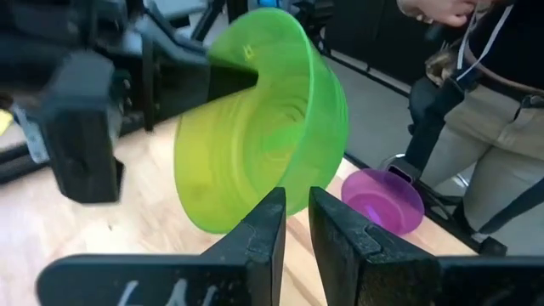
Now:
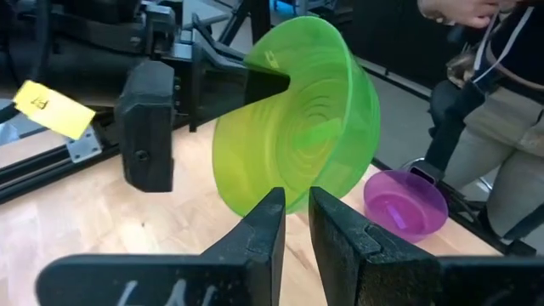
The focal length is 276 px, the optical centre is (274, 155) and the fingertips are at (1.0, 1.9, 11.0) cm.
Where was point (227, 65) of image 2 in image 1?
[185, 60]
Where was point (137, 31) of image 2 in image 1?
[74, 19]
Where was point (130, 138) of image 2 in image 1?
[57, 147]
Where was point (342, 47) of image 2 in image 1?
[305, 43]
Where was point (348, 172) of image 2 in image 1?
[317, 174]
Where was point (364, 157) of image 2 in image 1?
[333, 159]
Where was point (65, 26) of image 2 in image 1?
out of view
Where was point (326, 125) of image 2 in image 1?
[295, 126]
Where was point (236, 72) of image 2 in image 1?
[197, 67]
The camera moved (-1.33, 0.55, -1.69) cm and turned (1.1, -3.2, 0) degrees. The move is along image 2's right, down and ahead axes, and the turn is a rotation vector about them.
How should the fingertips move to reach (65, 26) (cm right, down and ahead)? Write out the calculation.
Match in image 1: out of view, so can't triangulate
Depth ≈ 14.7 cm
Right of the camera ≈ -11.3 cm
Down from the camera ≈ -7.0 cm
From the fingertips = (right, down, depth) - fingertips = (-11.3, -7.0, 14.7) - (1.0, 1.9, 11.0) = (-12.3, -8.9, 3.7) cm
If I closed now, would that point be between the fingertips? no
